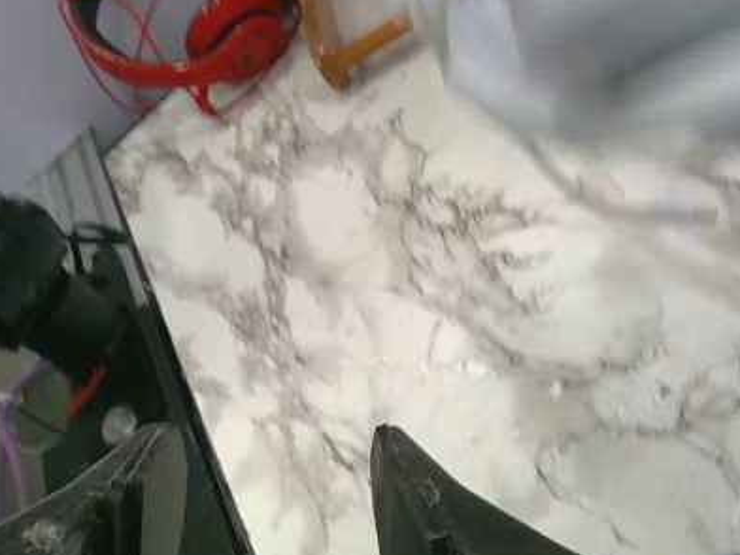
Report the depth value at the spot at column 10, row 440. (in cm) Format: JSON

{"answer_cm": 53.9}

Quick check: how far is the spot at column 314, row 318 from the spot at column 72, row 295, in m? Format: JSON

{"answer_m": 0.172}

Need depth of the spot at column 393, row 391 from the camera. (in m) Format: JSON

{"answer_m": 0.394}

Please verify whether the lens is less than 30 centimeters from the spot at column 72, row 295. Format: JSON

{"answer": false}

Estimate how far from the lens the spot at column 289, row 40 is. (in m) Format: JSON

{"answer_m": 0.626}

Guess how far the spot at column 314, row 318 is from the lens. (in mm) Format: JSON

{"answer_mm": 452}

